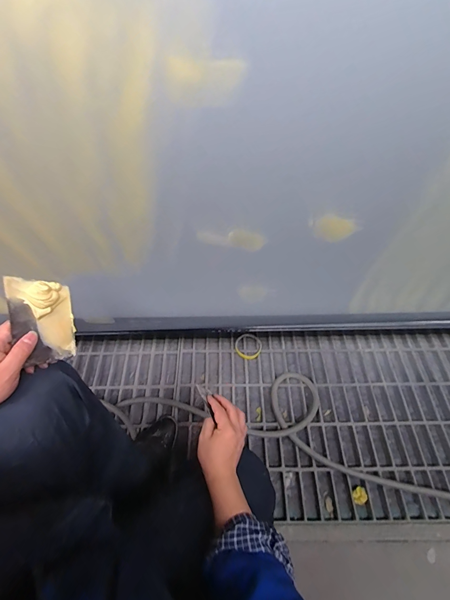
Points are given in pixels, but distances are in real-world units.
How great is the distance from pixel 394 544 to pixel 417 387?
0.39 metres

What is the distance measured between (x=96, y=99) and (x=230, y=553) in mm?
521

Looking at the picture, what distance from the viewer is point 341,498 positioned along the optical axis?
0.74 meters

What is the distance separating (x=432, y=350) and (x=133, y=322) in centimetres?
86.9

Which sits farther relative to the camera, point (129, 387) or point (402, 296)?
point (129, 387)

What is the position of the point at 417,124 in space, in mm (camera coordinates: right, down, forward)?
(200, -182, 325)

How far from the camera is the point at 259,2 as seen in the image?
24.1cm

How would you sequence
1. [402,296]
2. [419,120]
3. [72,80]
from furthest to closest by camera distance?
1. [402,296]
2. [419,120]
3. [72,80]

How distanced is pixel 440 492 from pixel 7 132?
3.267 ft

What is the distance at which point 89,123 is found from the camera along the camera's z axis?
293mm

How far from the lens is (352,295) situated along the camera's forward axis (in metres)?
0.54

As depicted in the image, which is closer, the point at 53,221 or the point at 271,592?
the point at 271,592

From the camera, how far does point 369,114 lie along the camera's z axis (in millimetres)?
324

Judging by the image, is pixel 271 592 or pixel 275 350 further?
pixel 275 350

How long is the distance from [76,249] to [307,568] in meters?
0.65

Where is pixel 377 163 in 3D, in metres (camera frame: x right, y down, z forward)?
(0.176, -0.158, 0.360)

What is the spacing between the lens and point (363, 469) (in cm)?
75.2

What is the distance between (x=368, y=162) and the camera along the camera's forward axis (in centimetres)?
36.0

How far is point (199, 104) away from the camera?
0.29 m

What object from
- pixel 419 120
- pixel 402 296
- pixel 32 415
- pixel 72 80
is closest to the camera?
pixel 72 80

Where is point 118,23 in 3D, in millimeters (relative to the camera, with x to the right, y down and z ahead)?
(-85, -220, 248)

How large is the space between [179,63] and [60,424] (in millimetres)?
440

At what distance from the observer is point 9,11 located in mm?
241
